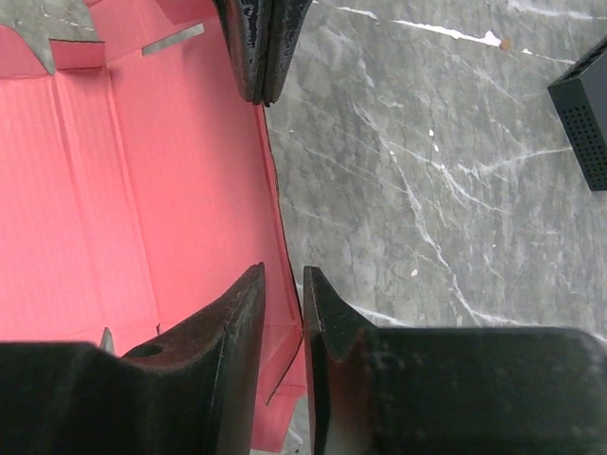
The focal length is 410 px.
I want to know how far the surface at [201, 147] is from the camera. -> About 0.175 m.
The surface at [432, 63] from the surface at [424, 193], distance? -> About 0.087 m.
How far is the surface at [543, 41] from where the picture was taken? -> About 0.320 m.
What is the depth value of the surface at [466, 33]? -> About 0.285 m.
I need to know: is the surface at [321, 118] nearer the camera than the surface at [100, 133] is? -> No.
